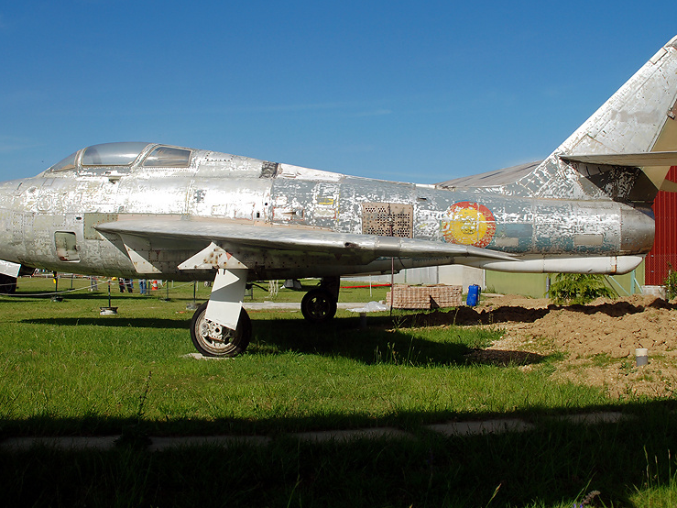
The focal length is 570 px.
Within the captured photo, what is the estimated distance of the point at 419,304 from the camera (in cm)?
1809

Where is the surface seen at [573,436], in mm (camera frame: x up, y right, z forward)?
(-1428, 1843, 4483)

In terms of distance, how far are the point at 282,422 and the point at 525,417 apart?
2.17m

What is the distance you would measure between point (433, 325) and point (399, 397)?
6476 mm

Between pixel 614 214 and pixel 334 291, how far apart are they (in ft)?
19.0

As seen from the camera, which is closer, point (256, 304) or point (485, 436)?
point (485, 436)

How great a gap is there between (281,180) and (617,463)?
21.3ft

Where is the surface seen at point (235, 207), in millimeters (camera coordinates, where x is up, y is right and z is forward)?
(721, -1594, 8846)

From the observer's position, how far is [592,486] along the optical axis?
3.66 m

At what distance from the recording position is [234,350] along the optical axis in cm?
806

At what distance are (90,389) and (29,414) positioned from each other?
0.86m

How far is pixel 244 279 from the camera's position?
824cm

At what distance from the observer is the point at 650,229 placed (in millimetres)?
9554

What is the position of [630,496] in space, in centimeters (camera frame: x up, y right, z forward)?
(-148, 178, 348)

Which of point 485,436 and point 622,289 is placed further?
point 622,289

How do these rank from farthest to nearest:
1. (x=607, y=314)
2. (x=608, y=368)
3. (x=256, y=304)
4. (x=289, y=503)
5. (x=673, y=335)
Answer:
(x=256, y=304) > (x=607, y=314) > (x=673, y=335) > (x=608, y=368) > (x=289, y=503)

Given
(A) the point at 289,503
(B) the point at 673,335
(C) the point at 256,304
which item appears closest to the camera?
(A) the point at 289,503

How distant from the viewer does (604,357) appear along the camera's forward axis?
7925 mm

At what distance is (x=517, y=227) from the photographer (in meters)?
9.09

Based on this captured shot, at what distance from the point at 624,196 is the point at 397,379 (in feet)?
19.0

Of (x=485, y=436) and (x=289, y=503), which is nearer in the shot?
(x=289, y=503)

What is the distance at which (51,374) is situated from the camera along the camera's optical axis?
20.9 ft

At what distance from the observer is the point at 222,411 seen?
519 centimetres
